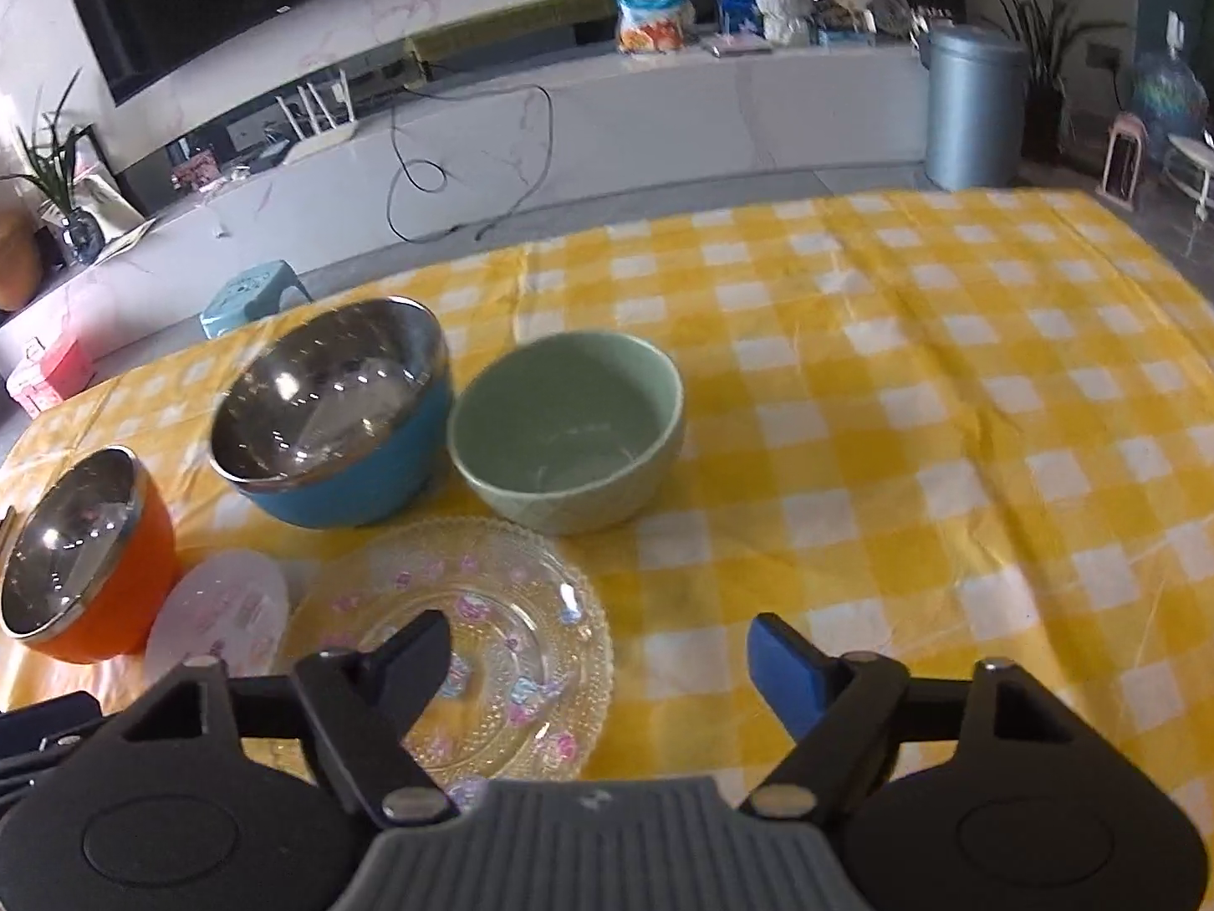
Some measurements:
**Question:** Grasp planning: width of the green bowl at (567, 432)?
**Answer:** Probably around 95 mm.

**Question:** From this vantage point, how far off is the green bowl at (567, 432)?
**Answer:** Looks like 287 mm.

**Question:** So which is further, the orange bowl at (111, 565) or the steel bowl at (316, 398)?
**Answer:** That's the steel bowl.

